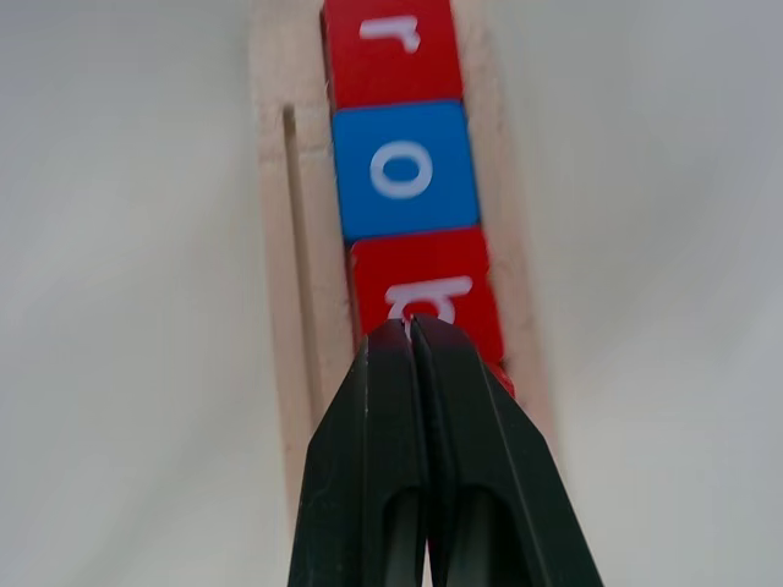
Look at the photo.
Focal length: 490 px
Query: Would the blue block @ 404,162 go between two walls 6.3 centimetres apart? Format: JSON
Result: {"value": true}
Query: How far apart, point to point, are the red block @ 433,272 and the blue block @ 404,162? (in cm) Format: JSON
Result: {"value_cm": 2.6}
